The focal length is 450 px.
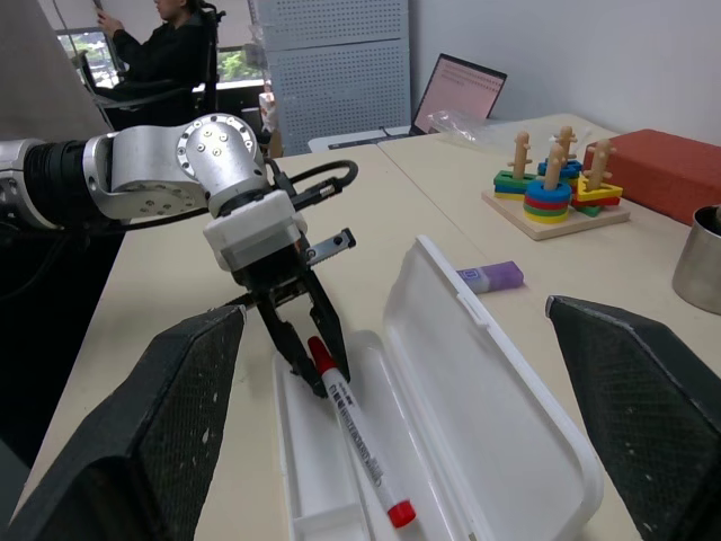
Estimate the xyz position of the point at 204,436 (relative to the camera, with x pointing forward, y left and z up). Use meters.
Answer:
(0.076, 0.026, -0.029)

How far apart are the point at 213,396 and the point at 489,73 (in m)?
1.09

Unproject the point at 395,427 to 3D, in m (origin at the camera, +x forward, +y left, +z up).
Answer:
(0.286, -0.027, -0.101)

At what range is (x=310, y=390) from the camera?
0.32 meters

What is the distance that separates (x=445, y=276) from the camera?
0.910 ft

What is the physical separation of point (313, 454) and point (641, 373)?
0.24 metres

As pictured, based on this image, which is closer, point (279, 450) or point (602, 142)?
point (279, 450)

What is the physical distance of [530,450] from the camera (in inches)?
7.69

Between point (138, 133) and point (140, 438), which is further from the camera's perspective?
point (138, 133)

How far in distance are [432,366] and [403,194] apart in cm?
37.6

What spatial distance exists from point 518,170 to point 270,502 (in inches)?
18.42

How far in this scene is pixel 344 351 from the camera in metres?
0.30

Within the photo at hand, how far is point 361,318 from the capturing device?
393mm

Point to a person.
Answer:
[169, 44]

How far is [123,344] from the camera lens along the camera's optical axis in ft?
1.26

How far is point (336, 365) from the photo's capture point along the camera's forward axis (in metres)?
0.30

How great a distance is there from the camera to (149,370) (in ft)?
0.22

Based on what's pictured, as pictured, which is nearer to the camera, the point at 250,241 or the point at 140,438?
the point at 140,438
